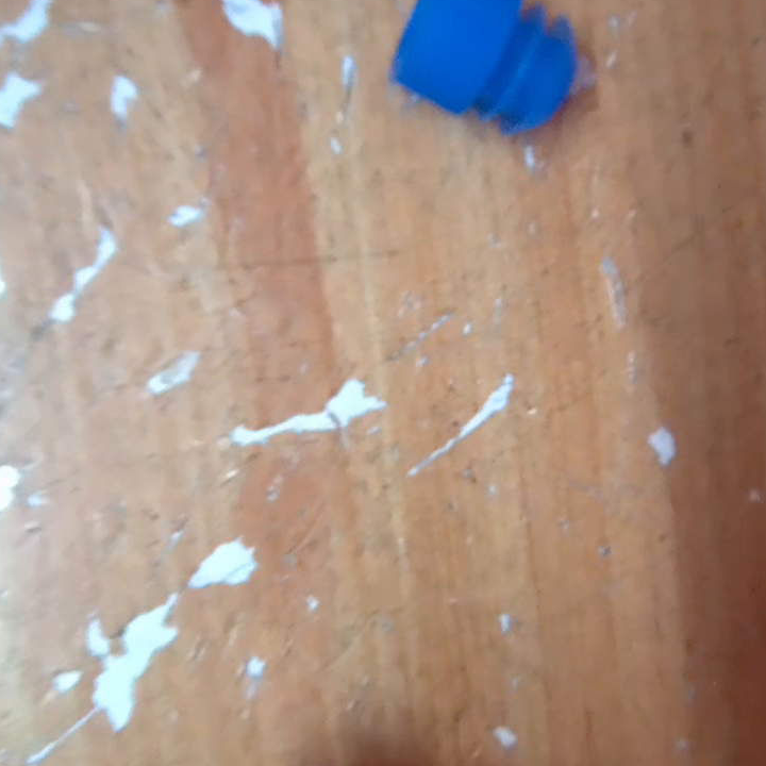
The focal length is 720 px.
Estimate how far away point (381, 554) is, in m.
0.108
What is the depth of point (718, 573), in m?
0.109
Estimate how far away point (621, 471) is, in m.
0.107
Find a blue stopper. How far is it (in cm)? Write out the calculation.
Pixel: (483, 59)
Endpoints: (415, 5), (569, 89)
Span in the image = √((569 - 415)² + (89 - 5)²) = 175 px
Actual span ≈ 2.2 cm
Distance from the camera = focal length · actual span / span in the image = 720 · 2.2 / 175 = 9.1 cm
